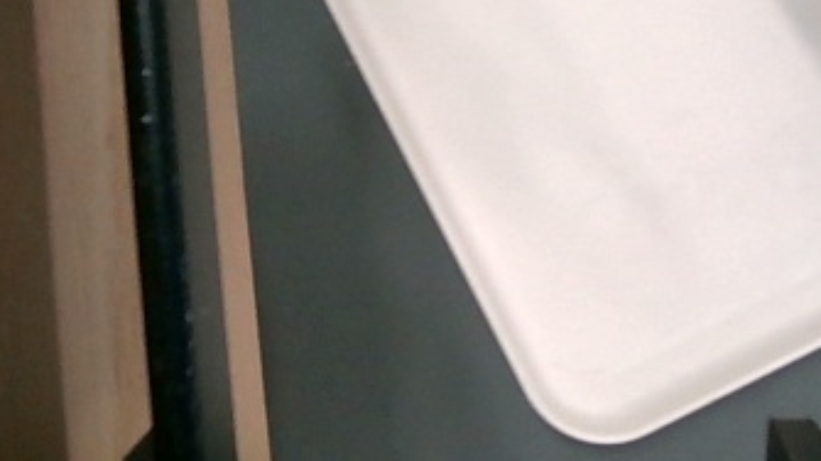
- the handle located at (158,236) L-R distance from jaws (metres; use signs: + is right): -0.042
